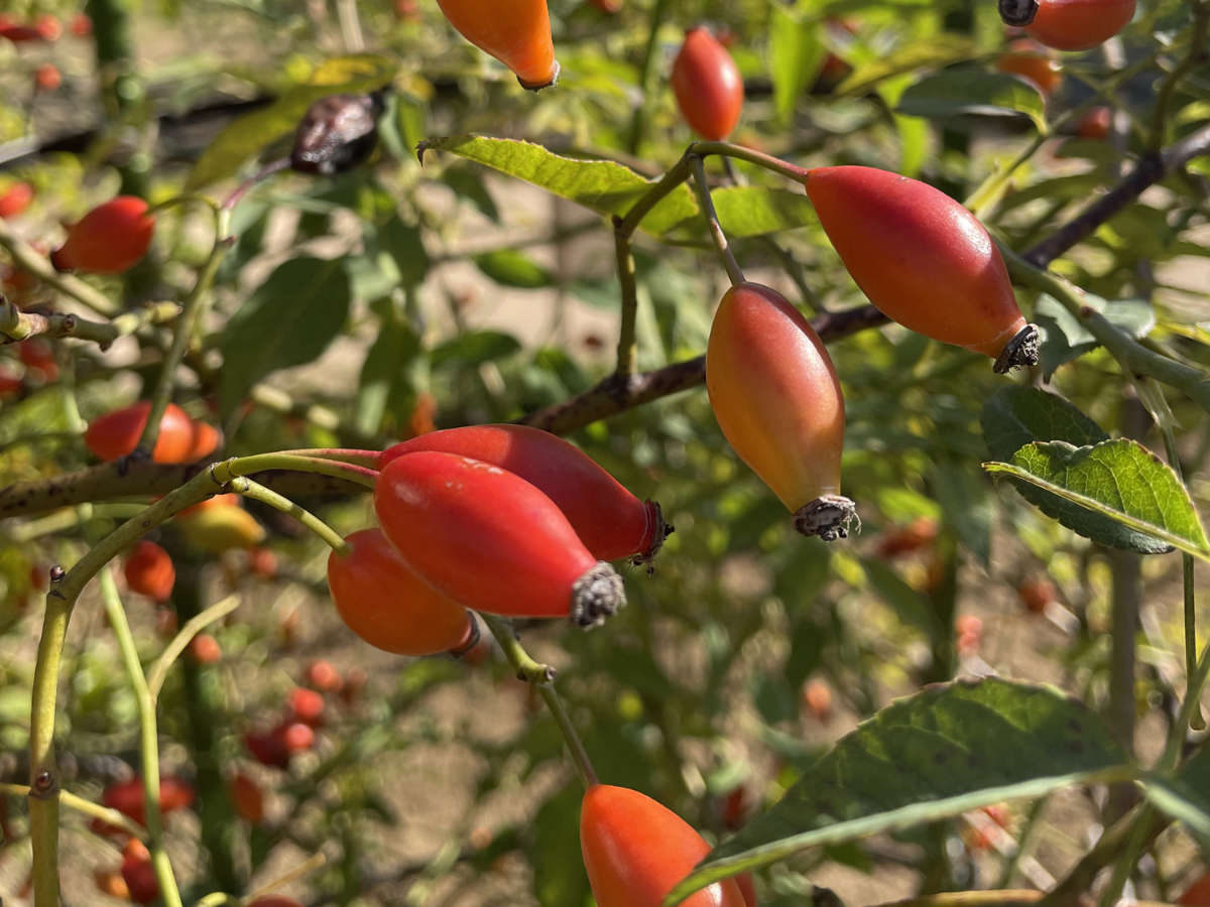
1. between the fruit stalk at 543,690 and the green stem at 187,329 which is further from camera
The green stem
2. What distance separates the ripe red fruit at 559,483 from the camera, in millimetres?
159 millimetres
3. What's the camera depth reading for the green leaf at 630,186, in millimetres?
178 millimetres
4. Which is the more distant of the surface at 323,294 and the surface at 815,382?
The surface at 323,294
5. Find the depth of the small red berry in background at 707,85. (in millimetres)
235 millimetres
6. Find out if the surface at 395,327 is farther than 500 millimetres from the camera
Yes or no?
No
